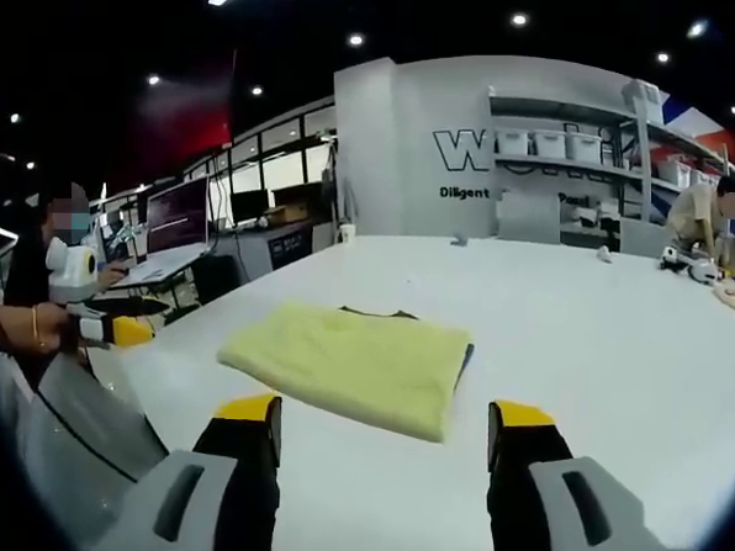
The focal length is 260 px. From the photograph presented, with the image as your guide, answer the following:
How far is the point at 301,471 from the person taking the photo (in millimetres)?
144

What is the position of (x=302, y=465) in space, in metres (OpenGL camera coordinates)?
(-0.048, -0.137, -0.148)

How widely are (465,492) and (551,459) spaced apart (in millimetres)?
96

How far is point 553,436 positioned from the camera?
0.196ft

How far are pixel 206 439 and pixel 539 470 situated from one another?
0.102m

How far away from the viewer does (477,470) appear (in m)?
0.118

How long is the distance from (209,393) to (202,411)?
2.4cm

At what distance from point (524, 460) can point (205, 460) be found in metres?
0.094

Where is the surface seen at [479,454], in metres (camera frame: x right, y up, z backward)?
(0.071, -0.114, -0.127)

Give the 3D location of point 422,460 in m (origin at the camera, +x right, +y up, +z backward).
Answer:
(0.035, -0.119, -0.134)

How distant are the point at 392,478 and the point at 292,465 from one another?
0.247ft

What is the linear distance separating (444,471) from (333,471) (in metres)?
0.074

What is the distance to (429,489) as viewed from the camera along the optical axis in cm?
11.5

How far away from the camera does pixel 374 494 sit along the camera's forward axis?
0.120 metres

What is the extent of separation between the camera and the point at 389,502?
0.114m

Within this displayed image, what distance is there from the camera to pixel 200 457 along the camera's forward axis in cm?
5.0

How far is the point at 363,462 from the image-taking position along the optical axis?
0.142 meters

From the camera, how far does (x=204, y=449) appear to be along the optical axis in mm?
57
